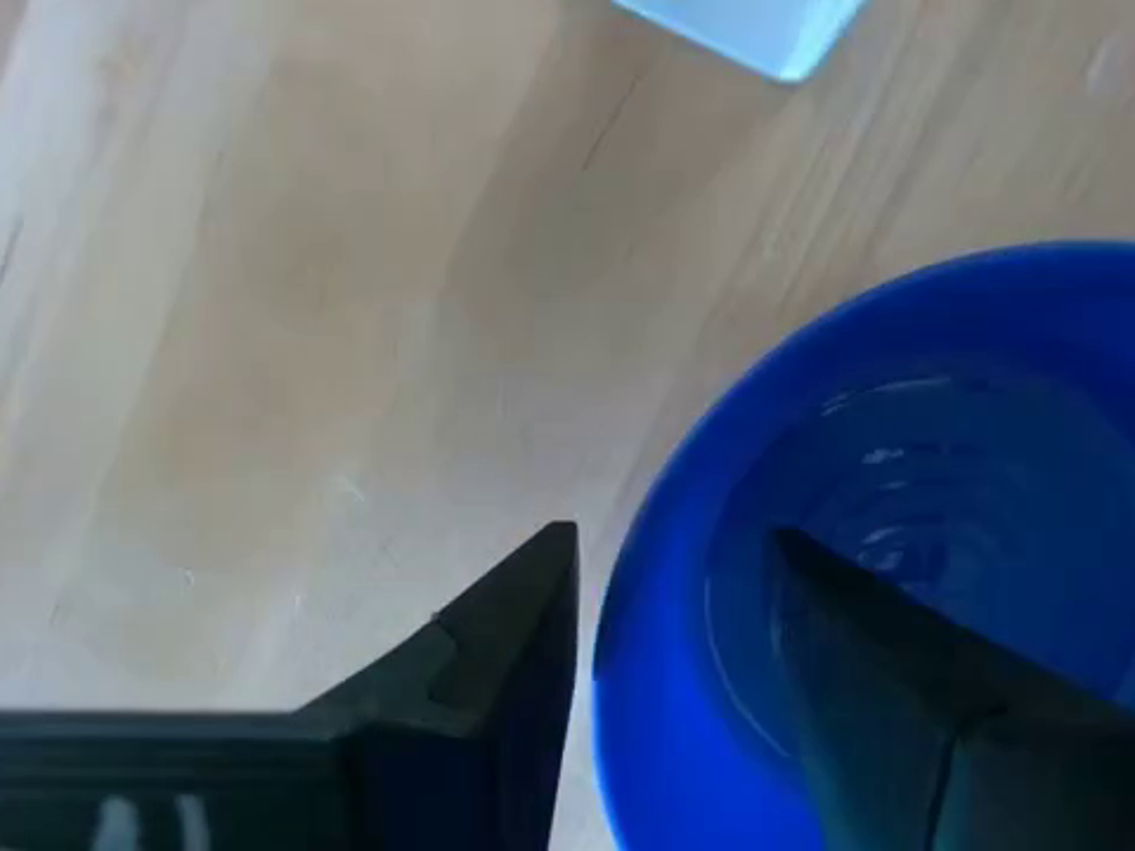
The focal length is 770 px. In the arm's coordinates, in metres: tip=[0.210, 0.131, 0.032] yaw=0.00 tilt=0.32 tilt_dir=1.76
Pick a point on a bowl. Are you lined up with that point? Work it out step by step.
Bowl: pixel (965, 473)
Spot straight below the gripper: (684, 550)
Gap right in the picture ≈ 0.048 m
Gap up in the picture ≈ 0.012 m
Picture right, in the arm's axes = (cos(yaw), sin(yaw)) = (cos(0.00), sin(0.00)) = (1.000, 0.000)
Picture up, in the arm's axes = (-sin(yaw), cos(yaw)) = (0.000, 1.000)
Move = gap right × picture right + gap up × picture up = 0.048 × (1.000, 0.000) + 0.012 × (0.000, 1.000) = (0.048, 0.012) m
Target = tip + move = (0.210, 0.131) + (0.048, 0.012) = (0.258, 0.143) m
Distance to move = √(0.048² + 0.012²) = 0.049 m
Lined up (within 0.02 m)? 0.049 ≥ 0.02, so no
